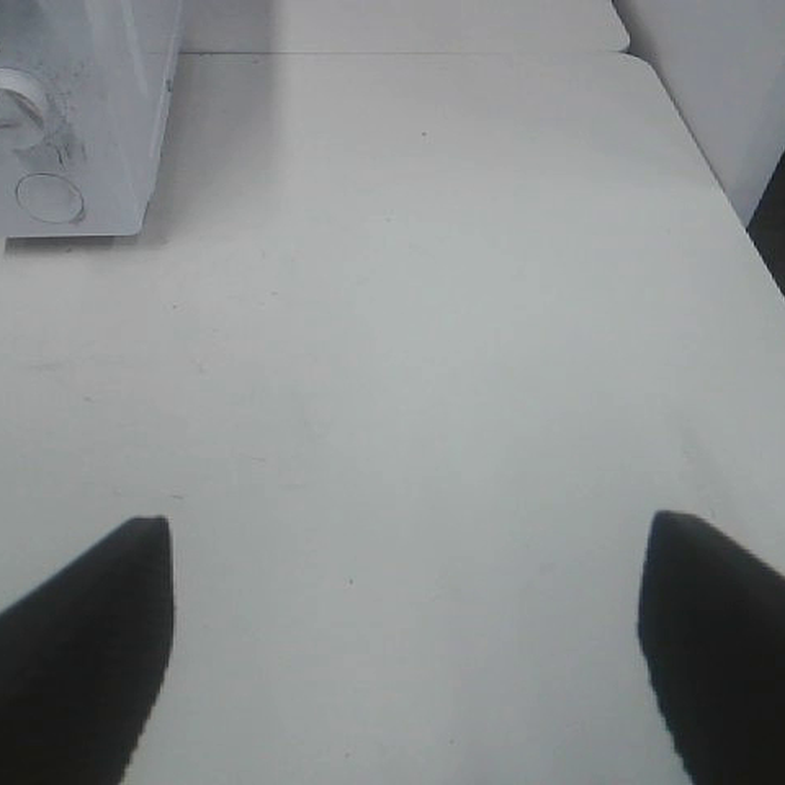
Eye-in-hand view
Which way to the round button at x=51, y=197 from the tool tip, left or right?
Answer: left
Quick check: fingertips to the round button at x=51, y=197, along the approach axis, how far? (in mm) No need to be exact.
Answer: 379
